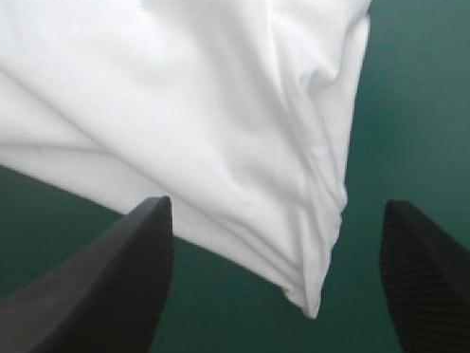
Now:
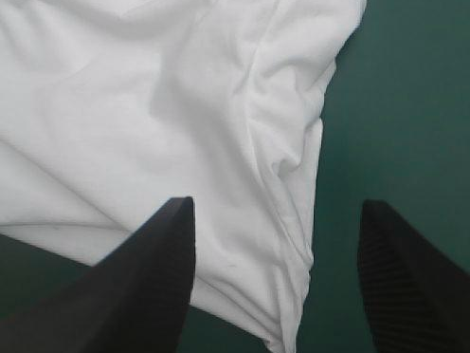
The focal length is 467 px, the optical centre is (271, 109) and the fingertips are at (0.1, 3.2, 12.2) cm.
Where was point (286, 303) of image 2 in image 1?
[311, 249]
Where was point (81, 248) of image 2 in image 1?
[67, 174]
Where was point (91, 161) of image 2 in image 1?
[71, 71]
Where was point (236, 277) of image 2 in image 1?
[251, 217]
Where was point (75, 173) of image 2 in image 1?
[51, 85]
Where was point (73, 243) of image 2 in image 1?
[58, 168]
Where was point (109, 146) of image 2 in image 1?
[92, 52]
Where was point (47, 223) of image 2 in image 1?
[26, 144]
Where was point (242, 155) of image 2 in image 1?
[260, 65]
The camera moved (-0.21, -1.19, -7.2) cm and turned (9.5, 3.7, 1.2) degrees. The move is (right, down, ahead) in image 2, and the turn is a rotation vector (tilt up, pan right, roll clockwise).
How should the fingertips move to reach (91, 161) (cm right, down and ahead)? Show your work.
Same point in image 1: (71, 71)
Lens distortion: small
Without the rotation = (71, 71) rotated by (-9.5, -3.7, -1.2) degrees = (34, 153)
Parallax in x = 34 - 91 = -57 px
Pixels from centre = 34 - 271 = -237 px
Depth = (focal length · move right - pixels from centre · move ahead) / parallax = (467 · (-0.21) - (-237) · (-7.2)) / (-57) = (-98.07 - 1706.4) / (-57) = -1804.47 / (-57) = 31.7 cm
Right of the camera = (x - centre x) · depth / focal length = (91 - 271) · 31.7 / 467 = -12.2 cm
Down from the camera = (y - centre y) · depth / focal length = (161 - 109) · 31.7 / 467 = 3.5 cm
Offset = (right, down, depth) - fingertips = (-12.2, 3.5, 31.7) - (0.1, 3.2, 12.2) = (-12.3, 0.3, 19.5) cm
Between the fingers? no
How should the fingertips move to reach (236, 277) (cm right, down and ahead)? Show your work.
Same point in image 1: (251, 217)
Lens distortion: small
Without the rotation = (251, 217) rotated by (-9.5, -3.7, -1.2) degrees = (222, 304)
Parallax in y = 304 - 277 = 27 px
Pixels from centre = 304 - 109 = 195 px
Depth = (focal length · move down - pixels from centre · move ahead) / parallax = (467 · (-1.19) - 195 · (-7.2)) / 27 = (-555.73 - (-1404)) / 27 = 848.27 / 27 = 31.4 cm
Right of the camera = (x - centre x) · depth / focal length = (236 - 271) · 31.4 / 467 = -2.4 cm
Down from the camera = (y - centre y) · depth / focal length = (277 - 109) · 31.4 / 467 = 11.3 cm
Offset = (right, down, depth) - fingertips = (-2.4, 11.3, 31.4) - (0.1, 3.2, 12.2) = (-2.5, 8.1, 19.2) cm
Between the fingers? no
